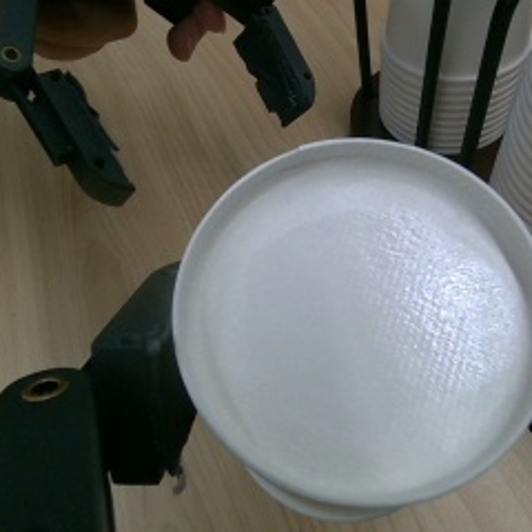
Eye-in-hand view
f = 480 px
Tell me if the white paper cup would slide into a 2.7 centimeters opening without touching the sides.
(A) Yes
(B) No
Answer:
B
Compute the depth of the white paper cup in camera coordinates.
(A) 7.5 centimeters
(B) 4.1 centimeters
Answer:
A
